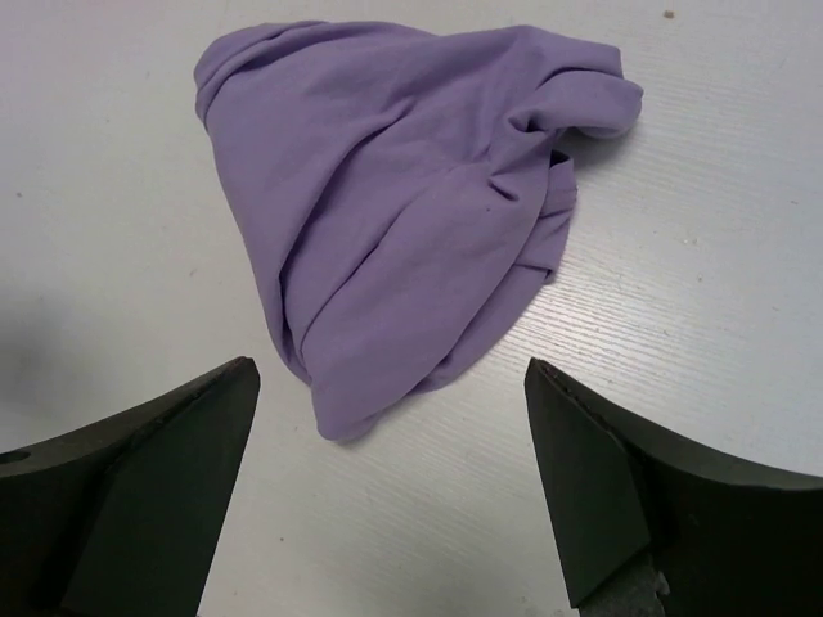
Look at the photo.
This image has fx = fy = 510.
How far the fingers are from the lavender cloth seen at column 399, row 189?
16.8 centimetres.

